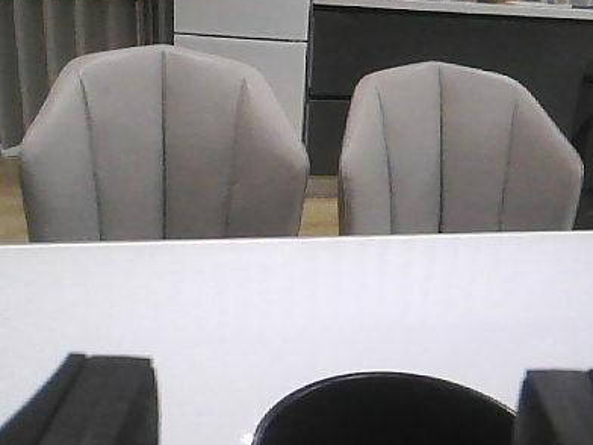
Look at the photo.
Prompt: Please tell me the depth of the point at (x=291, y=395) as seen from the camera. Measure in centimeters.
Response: Estimated at 44 centimeters.

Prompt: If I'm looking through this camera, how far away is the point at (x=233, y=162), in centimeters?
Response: I'd say 135 centimeters.

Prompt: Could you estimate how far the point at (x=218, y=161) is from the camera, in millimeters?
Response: The camera is 1356 millimeters from the point at (x=218, y=161).

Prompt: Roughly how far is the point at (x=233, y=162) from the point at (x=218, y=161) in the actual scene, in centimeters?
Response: About 3 centimeters apart.

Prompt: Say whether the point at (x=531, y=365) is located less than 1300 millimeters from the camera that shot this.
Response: yes

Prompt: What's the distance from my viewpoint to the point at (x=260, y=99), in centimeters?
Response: Close to 134 centimeters.

